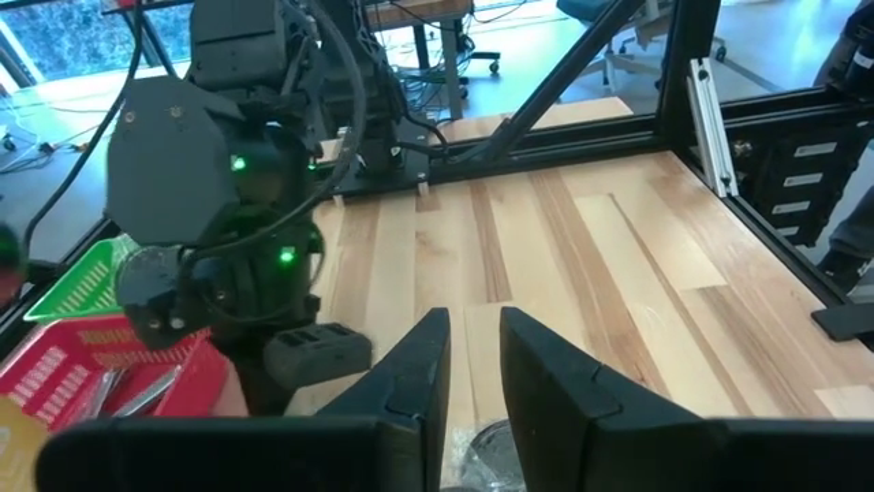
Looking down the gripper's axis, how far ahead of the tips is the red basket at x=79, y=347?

22.4 cm

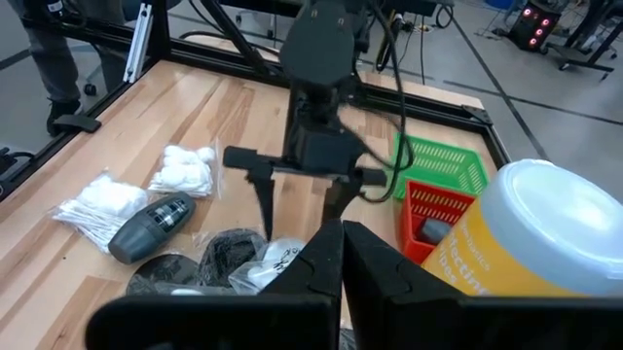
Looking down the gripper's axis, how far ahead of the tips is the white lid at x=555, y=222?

9.3 cm

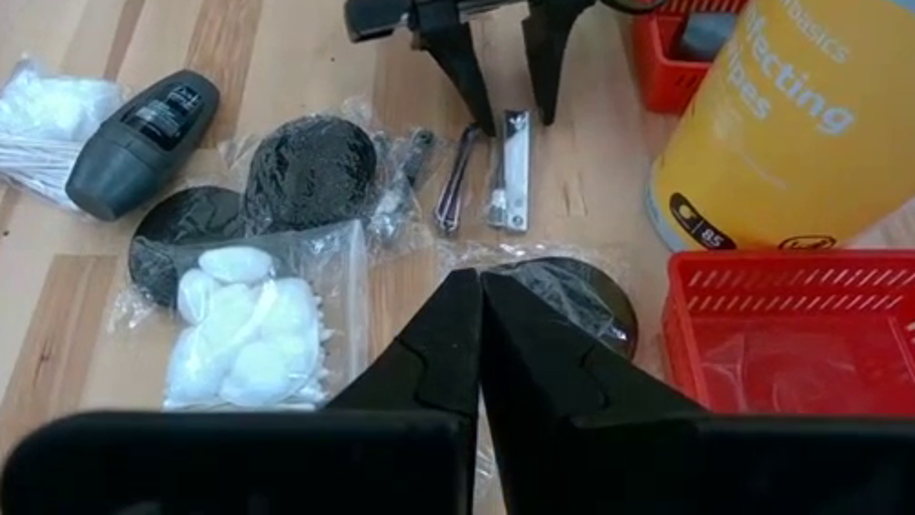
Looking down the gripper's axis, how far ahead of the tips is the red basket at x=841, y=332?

16.7 cm

